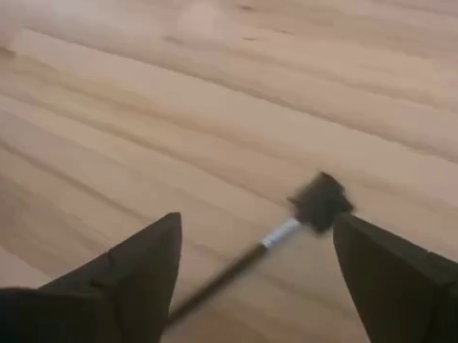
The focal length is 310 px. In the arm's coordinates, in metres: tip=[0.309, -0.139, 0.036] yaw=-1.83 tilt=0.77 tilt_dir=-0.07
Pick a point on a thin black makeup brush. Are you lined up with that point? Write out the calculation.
Thin black makeup brush: at (304, 214)
Spot straight below the gripper: (271, 247)
Offset right in the picture ≈ 0.018 m
Offset up in the picture ≈ 0.016 m
Picture right, in the arm's axes = (cos(yaw), sin(yaw)) = (cos(-1.83), sin(-1.83)) = (-0.256, -0.967)
Picture up, in the arm's axes = (-sin(yaw), cos(yaw)) = (0.967, -0.256)
Move = offset right × picture right + offset up × picture up = 0.018 × (-0.256, -0.967) + 0.016 × (0.967, -0.256) = (0.011, -0.022) m
New position = tip + move = (0.309, -0.139) + (0.011, -0.022) = (0.320, -0.161) m
Distance to move = √(0.011² + (-0.022)²) = 0.025 m
Lined up (within 0.02 m)? 0.025 ≥ 0.02, so no
